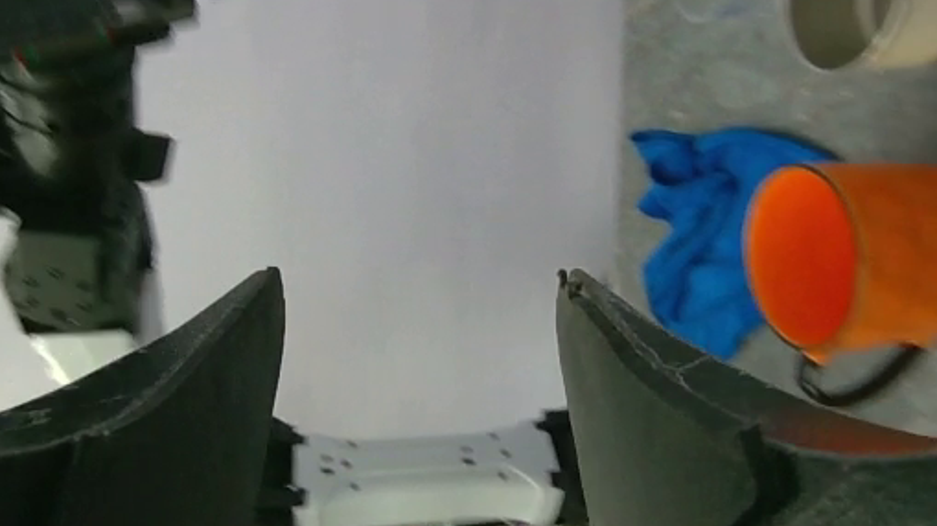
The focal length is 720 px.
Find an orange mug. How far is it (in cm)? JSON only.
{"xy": [866, 254], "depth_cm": 29.6}
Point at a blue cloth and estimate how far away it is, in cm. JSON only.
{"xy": [707, 175], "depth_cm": 55.5}
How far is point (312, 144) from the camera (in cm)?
80.0
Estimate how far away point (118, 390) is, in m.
0.09
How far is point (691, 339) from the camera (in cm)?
61.5
